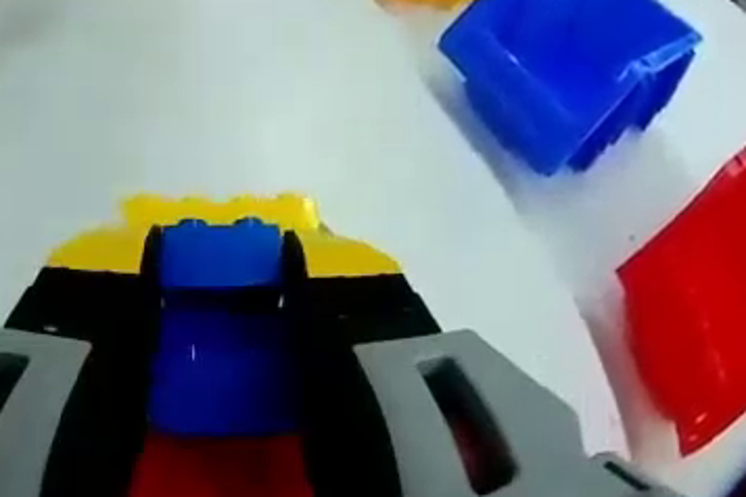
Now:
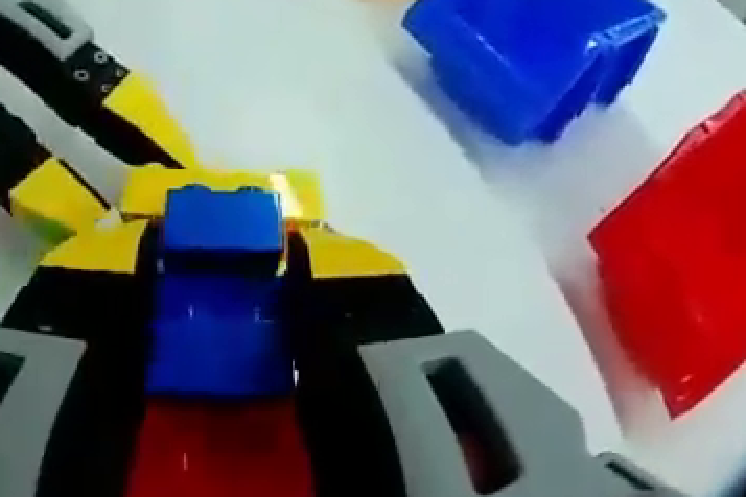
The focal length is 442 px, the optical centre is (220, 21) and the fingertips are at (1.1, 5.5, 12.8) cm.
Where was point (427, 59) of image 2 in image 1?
[462, 83]
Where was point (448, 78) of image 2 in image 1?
[483, 103]
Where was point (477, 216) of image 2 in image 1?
[505, 246]
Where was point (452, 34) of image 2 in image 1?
[488, 58]
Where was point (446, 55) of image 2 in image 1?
[481, 79]
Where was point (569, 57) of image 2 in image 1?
[605, 84]
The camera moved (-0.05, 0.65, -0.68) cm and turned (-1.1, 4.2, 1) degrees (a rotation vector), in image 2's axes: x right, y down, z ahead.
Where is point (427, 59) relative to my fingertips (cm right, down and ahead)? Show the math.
Match in image 1: (462, 83)
Lens distortion: too large to triangulate
Depth by eye ≈ 27.2 cm
Right of the camera ≈ 13.9 cm
Down from the camera ≈ 2.6 cm
From the fingertips = (right, down, depth) - fingertips = (13.9, 2.6, 27.2) - (1.1, 5.5, 12.8) = (12.8, -2.9, 14.4) cm
Between the fingers? no
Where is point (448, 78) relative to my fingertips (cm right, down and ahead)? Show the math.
Match in image 1: (483, 103)
Lens distortion: too large to triangulate
Depth by eye ≈ 23.8 cm
Right of the camera ≈ 13.6 cm
Down from the camera ≈ 3.4 cm
From the fingertips = (right, down, depth) - fingertips = (13.6, 3.4, 23.8) - (1.1, 5.5, 12.8) = (12.5, -2.1, 11.0) cm
Between the fingers? no
